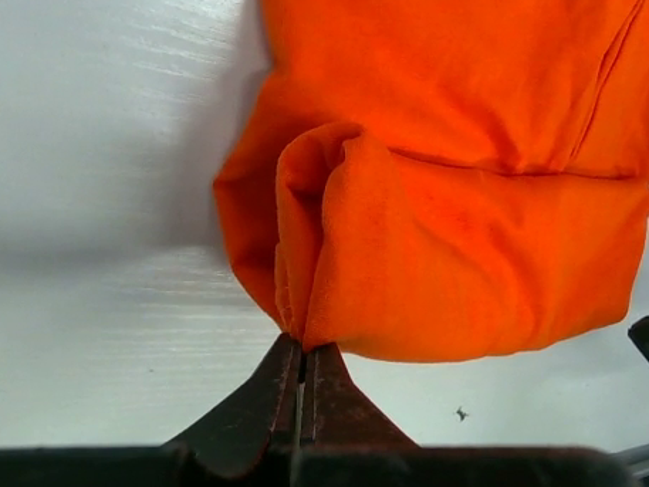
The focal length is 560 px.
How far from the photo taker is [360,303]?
0.155 m

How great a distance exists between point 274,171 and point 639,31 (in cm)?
15.5

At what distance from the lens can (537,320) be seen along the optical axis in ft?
0.738

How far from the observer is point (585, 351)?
0.331 m

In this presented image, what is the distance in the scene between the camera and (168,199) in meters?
0.160

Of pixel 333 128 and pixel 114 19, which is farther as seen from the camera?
pixel 333 128

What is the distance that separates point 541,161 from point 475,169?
32 millimetres

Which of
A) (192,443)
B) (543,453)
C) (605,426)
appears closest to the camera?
(543,453)

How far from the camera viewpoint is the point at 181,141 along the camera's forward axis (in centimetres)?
15.5

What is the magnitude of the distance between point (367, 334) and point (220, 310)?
53 millimetres

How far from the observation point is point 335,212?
0.495 feet

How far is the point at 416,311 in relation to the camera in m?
0.174

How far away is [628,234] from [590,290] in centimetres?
3.2

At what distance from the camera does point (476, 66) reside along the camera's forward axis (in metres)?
0.187

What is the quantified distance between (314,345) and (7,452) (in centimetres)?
10.0

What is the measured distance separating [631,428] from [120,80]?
0.456 metres

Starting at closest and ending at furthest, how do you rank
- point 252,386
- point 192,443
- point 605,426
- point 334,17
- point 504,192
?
point 192,443 < point 252,386 < point 334,17 < point 504,192 < point 605,426

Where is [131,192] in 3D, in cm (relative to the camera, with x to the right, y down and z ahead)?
(-5.3, -1.4, 15.4)

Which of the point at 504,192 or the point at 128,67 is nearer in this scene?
the point at 128,67

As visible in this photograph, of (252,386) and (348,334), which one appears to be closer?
(252,386)

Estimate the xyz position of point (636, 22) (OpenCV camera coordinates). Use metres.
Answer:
(0.117, -0.083, 0.212)

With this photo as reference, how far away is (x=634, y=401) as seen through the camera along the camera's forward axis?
1.331 feet

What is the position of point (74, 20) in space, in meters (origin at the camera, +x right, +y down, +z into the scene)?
(-0.058, -0.051, 0.131)
